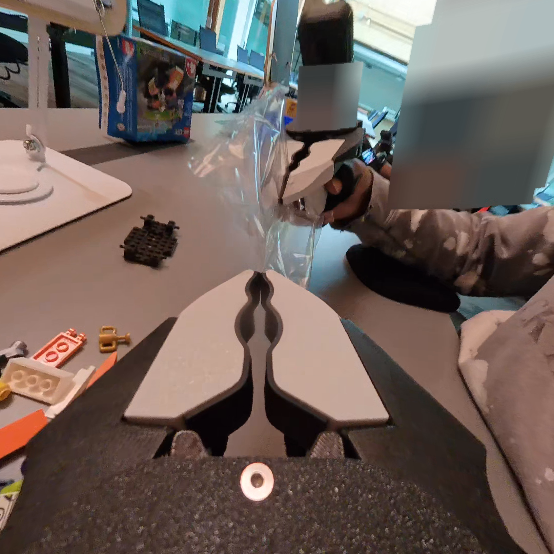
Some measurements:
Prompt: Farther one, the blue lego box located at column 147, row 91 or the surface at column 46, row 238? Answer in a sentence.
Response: The blue lego box located at column 147, row 91 is the more distant one.

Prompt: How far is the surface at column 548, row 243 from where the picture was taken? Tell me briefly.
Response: Roughly 36.5 cm.

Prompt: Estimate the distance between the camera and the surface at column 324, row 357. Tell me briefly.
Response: 8.0 cm.

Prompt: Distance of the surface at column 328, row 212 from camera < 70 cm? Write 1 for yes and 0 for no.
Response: 1

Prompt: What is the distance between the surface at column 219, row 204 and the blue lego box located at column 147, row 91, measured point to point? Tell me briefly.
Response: About 23.9 cm, straight-line.

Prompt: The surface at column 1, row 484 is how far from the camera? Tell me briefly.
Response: Roughly 11.2 cm from the viewpoint.

